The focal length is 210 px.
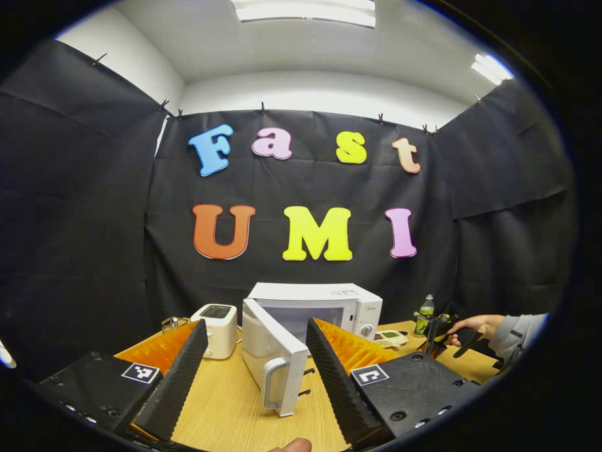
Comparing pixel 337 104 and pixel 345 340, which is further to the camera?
pixel 337 104

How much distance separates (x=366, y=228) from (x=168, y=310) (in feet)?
3.541

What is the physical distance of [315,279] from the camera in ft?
3.086

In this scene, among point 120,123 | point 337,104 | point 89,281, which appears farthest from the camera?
point 337,104

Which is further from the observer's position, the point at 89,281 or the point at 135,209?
the point at 135,209

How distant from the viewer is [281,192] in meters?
1.029

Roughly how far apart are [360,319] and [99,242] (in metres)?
0.996

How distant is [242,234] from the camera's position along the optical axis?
94.2 centimetres

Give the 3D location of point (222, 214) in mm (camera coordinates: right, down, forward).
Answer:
(-369, -64, 946)

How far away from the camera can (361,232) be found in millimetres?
1012

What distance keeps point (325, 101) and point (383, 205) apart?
0.964m

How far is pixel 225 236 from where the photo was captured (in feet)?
3.031

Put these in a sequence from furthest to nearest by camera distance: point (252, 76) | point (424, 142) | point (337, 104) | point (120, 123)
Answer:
point (252, 76)
point (337, 104)
point (424, 142)
point (120, 123)

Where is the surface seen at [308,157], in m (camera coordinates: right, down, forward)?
(0.053, -0.421, 1.087)

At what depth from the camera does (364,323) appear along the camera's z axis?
52.1cm

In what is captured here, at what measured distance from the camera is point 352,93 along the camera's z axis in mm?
1336

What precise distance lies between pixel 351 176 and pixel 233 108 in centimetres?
89.0

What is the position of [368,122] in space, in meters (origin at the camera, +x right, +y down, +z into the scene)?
(0.457, -0.738, 1.154)

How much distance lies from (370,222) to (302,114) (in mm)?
823

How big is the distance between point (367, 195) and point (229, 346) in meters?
0.970

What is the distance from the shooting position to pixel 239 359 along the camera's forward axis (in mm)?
493

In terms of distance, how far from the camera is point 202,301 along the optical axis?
835 mm

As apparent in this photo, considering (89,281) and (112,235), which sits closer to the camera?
(89,281)
